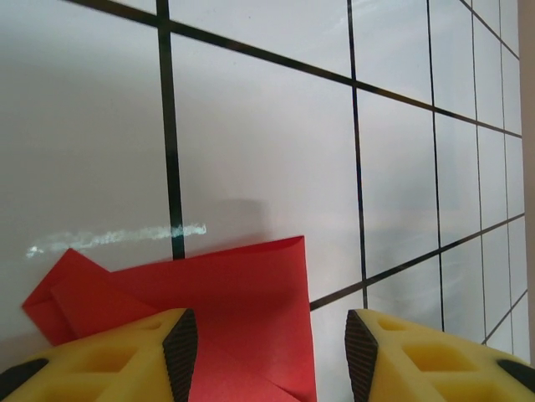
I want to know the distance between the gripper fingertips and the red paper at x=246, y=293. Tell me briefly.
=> 21 mm in a straight line.
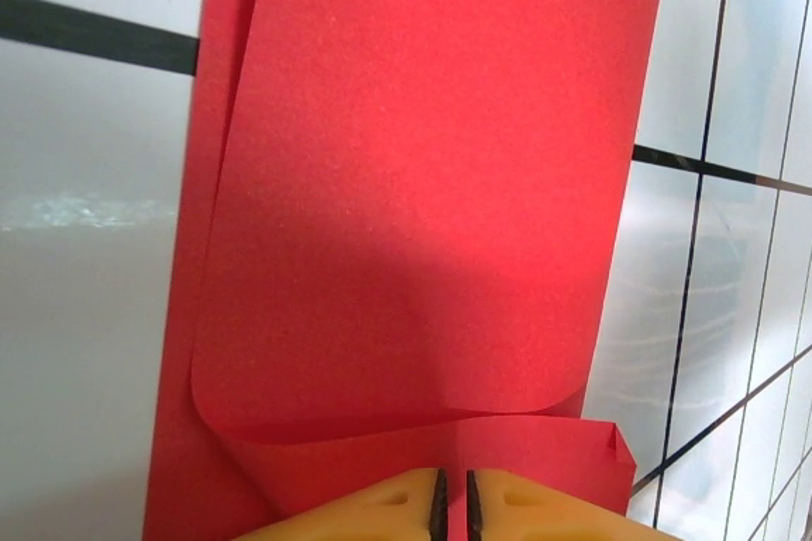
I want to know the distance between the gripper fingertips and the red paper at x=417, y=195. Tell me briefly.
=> 50 mm in a straight line.
